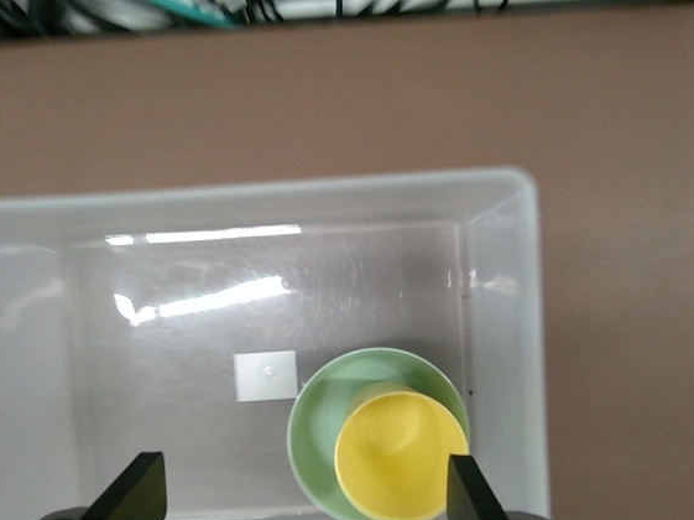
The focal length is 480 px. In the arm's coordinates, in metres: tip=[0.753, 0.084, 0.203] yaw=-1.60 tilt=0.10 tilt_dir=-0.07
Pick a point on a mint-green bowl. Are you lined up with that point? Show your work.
Mint-green bowl: at (321, 409)
Spot straight below the gripper: (321, 395)
Gap right in the picture ≈ 0.000 m
Gap up in the picture ≈ -0.010 m
Picture right, in the arm's axes = (cos(yaw), sin(yaw)) = (cos(-1.60), sin(-1.60)) = (-0.029, -1.000)
Picture up, in the arm's axes = (-sin(yaw), cos(yaw)) = (1.000, -0.029)
Move = gap right × picture right + gap up × picture up = 0.000 × (-0.029, -1.000) + (-0.010) × (1.000, -0.029) = (-0.010, 0.000) m
Target = tip + move = (0.753, 0.084) + (-0.010, 0.000) = (0.743, 0.084) m
Distance to move = √((-0.010)² + 0.000²) = 0.010 m
Lined up (within 0.02 m)? 0.010 < 0.02, so yes
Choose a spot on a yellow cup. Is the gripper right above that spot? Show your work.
Yellow cup: at (397, 440)
Spot straight below the gripper: (321, 395)
Gap right in the picture ≈ 0.051 m
Gap up in the picture ≈ -0.030 m
Picture right, in the arm's axes = (cos(yaw), sin(yaw)) = (cos(-1.60), sin(-1.60)) = (-0.029, -1.000)
Picture up, in the arm's axes = (-sin(yaw), cos(yaw)) = (1.000, -0.029)
Move = gap right × picture right + gap up × picture up = 0.051 × (-0.029, -1.000) + (-0.030) × (1.000, -0.029) = (-0.031, -0.050) m
Target = tip + move = (0.753, 0.084) + (-0.031, -0.050) = (0.722, 0.034) m
Distance to move = √((-0.031)² + (-0.050)²) = 0.059 m
Lined up (within 0.02 m)? 0.059 ≥ 0.02, so no
